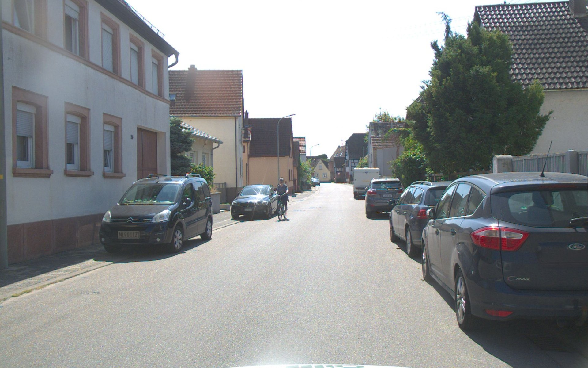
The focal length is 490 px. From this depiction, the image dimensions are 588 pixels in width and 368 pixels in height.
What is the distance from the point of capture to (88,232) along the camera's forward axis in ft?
42.2

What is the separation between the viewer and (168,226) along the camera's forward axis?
37.0ft

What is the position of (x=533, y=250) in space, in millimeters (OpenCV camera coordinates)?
(2167, 608, 4557)

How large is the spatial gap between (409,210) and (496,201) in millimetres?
4864

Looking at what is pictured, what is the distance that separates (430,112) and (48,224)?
14402mm

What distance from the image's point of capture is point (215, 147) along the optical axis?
3905 cm

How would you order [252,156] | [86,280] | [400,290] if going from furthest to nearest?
1. [252,156]
2. [86,280]
3. [400,290]

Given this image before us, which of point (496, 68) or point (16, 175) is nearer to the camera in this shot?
point (16, 175)

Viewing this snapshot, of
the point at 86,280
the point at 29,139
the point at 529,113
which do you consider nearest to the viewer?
the point at 86,280

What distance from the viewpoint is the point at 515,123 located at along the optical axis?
16.5 m

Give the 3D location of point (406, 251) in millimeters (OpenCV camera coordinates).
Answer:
(2383, 1493, 10971)

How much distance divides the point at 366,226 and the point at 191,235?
6812 millimetres

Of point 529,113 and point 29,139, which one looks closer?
point 29,139

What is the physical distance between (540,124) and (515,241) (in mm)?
14942

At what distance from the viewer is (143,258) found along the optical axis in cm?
1122

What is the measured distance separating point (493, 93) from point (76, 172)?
515 inches

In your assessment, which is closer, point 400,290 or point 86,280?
point 400,290

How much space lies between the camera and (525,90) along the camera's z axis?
1723 cm

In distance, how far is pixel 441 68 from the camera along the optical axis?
62.1 ft

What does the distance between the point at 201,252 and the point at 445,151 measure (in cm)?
1023

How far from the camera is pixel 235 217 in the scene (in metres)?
23.2

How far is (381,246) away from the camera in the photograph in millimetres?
11767

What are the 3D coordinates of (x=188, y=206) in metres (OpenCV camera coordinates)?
(-2.78, 0.61, 12.49)
